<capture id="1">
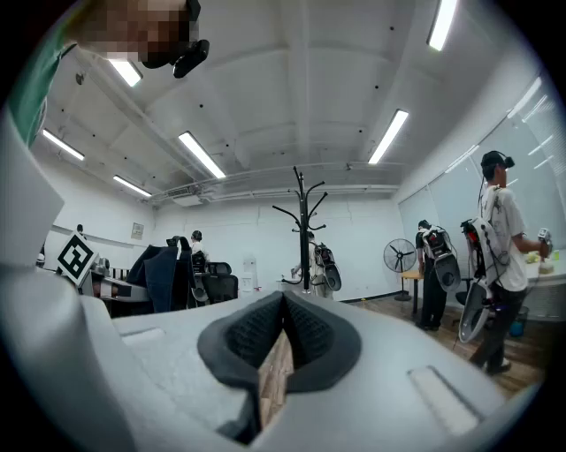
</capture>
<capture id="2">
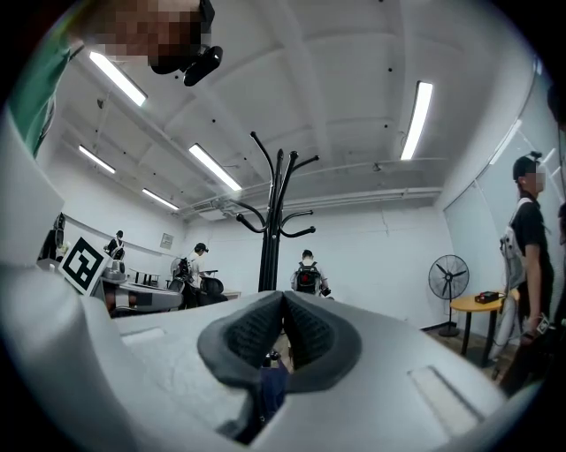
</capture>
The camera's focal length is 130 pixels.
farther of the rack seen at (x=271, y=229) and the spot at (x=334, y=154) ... the spot at (x=334, y=154)
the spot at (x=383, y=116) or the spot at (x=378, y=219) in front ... the spot at (x=383, y=116)
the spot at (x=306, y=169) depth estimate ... 328 cm
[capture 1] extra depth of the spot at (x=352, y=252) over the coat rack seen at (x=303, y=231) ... 232 cm
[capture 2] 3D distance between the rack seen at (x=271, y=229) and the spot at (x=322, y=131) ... 280 cm
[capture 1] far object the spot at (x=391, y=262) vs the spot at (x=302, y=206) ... the spot at (x=391, y=262)
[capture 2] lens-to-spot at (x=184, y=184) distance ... 352 cm
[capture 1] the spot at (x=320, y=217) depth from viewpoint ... 348 cm
